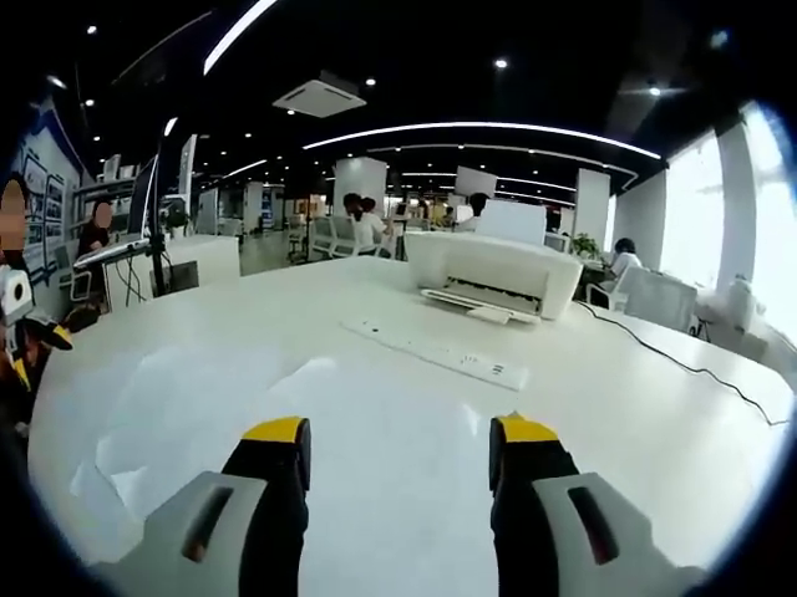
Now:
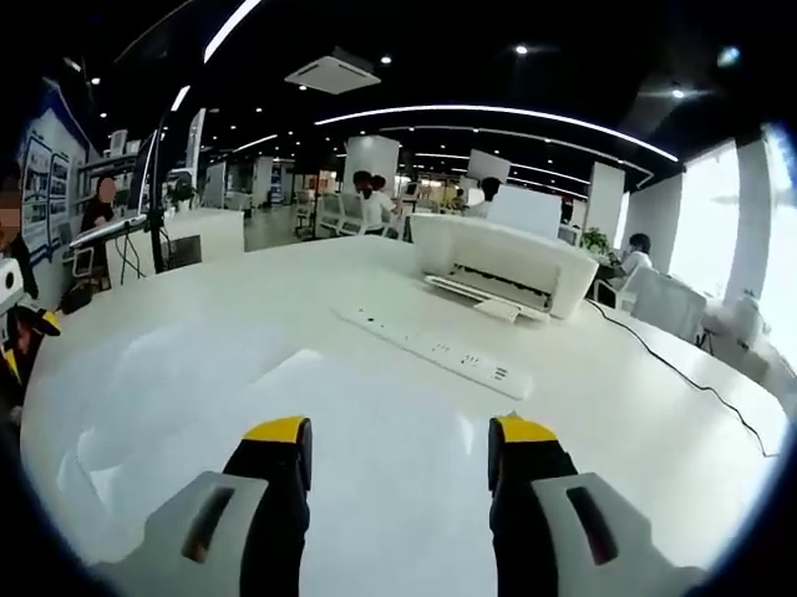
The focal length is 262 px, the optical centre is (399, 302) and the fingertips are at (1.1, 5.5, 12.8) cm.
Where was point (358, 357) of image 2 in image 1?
[365, 362]
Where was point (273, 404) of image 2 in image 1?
[288, 409]
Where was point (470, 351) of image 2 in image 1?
[467, 352]
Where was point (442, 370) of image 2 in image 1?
[443, 369]
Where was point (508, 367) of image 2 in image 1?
[504, 364]
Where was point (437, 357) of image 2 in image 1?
[438, 358]
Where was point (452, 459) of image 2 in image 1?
[456, 452]
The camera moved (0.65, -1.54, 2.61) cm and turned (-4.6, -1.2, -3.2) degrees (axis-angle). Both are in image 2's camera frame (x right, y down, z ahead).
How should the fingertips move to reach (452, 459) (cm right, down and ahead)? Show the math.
Same point in image 1: (456, 452)
Lens distortion: too large to triangulate
Depth by eye ~ 18.0 cm
Right of the camera ~ 4.3 cm
Down from the camera ~ 12.6 cm
Offset = (right, down, depth) - fingertips = (4.3, 12.6, 18.0) - (1.1, 5.5, 12.8) = (3.2, 7.1, 5.2) cm
Between the fingers? no
